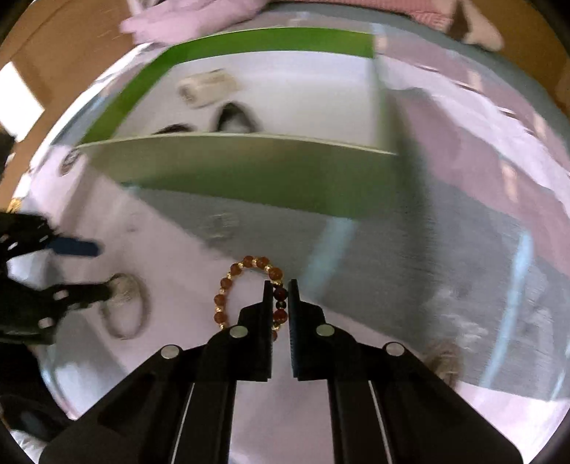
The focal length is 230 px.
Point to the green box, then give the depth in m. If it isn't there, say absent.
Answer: (248, 171), 0.133 meters
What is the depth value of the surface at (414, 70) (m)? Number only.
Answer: 0.245
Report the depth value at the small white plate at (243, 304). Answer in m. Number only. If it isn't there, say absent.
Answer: absent
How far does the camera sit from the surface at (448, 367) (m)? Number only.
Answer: 0.101
